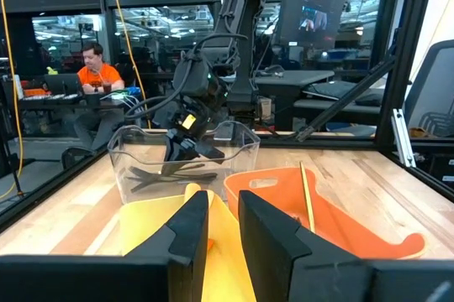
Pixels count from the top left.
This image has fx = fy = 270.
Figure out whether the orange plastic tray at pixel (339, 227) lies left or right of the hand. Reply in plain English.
Relative to the end effector, the orange plastic tray at pixel (339, 227) falls on the right.
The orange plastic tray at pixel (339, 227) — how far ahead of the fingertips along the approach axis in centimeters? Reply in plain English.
The along-axis distance from the fingertips to the orange plastic tray at pixel (339, 227) works out to 20.5 cm.
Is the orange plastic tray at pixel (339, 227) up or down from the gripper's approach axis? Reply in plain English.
In the gripper's own frame, pointing straight at the orange plastic tray at pixel (339, 227) requires the gripper to move down.
